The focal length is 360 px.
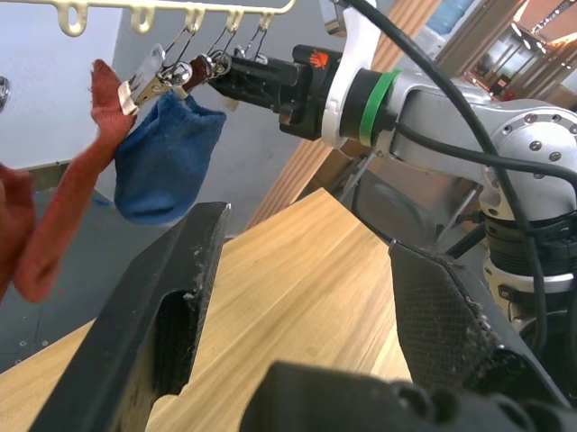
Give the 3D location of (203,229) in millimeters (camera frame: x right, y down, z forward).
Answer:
(-18, 3, 77)

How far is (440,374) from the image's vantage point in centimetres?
7.1

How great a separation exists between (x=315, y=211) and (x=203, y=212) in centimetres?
50.3

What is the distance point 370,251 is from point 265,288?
0.652 feet

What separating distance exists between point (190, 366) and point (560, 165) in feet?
0.719

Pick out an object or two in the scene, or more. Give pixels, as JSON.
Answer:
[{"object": "clipped blue sock", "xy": [162, 157]}]

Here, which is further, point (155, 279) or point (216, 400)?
point (216, 400)

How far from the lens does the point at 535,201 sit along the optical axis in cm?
20.8

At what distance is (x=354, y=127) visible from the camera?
0.235m

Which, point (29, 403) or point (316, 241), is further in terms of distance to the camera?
point (316, 241)

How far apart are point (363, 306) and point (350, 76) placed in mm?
308

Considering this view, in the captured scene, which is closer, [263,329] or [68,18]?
[68,18]

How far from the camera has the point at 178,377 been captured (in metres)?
0.068

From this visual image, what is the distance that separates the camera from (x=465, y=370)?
0.064 m

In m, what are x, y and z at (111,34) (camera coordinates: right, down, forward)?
(-0.410, -0.423, 0.818)

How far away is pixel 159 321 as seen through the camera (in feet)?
0.193

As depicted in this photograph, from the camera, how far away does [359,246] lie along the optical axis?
0.545 metres

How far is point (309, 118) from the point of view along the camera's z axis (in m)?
0.244
